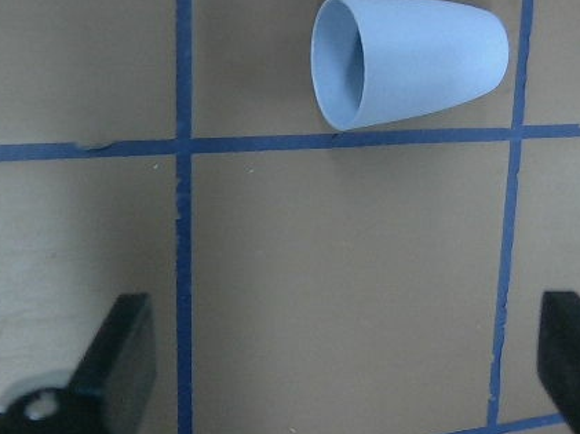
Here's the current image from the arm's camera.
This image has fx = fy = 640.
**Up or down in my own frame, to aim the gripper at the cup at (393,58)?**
up

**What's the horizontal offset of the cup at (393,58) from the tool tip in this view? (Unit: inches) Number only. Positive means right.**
+1.4

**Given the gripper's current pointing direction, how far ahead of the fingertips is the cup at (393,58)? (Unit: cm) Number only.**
21.0

